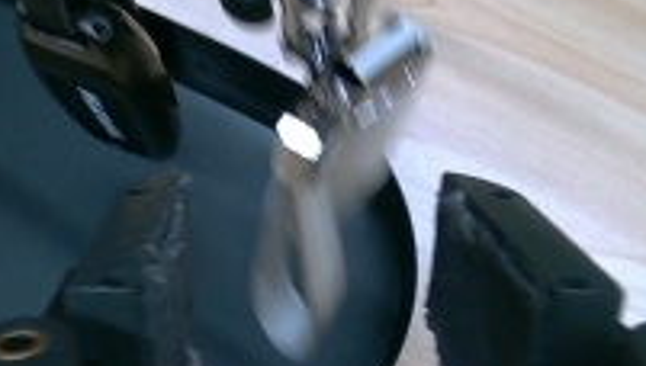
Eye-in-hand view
**Question:** Is the surface at (547,78) located more distant from the camera compared to the surface at (493,229)?
**Answer:** Yes

**Question:** Is the surface at (621,364) located more distant from the camera compared to the surface at (580,219)?
**Answer:** No

**Question:** quick q: the surface at (634,56) under 80 cm from the cam?
**Answer:** Yes

